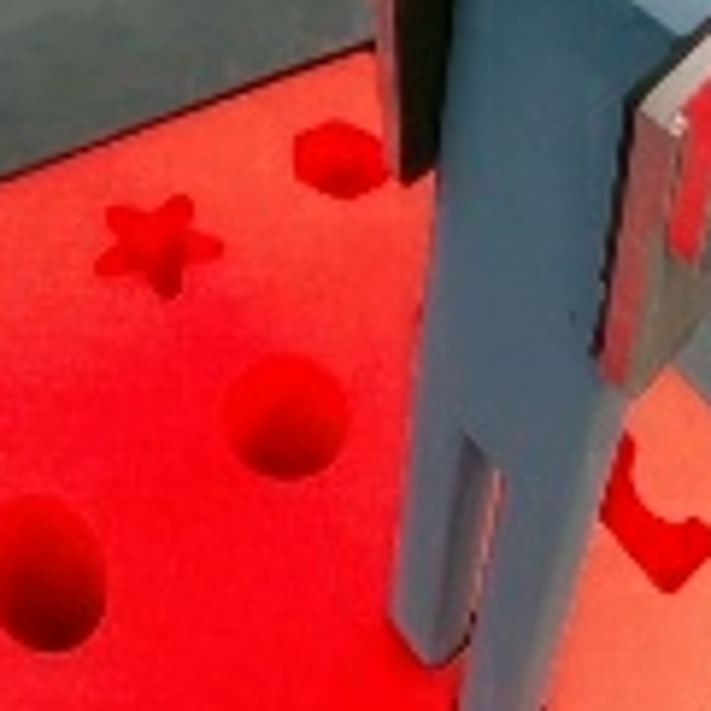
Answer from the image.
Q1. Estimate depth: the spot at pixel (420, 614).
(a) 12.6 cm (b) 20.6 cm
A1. (b) 20.6 cm

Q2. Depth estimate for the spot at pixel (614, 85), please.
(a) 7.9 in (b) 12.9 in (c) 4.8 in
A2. (c) 4.8 in

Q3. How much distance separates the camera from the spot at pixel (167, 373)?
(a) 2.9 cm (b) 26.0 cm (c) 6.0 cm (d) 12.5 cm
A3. (b) 26.0 cm

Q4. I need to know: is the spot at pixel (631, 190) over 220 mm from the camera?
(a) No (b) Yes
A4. (a) No

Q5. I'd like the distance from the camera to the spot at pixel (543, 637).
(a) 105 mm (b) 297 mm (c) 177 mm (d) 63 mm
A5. (c) 177 mm

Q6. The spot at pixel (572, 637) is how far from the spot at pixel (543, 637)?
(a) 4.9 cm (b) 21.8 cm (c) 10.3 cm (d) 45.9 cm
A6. (a) 4.9 cm

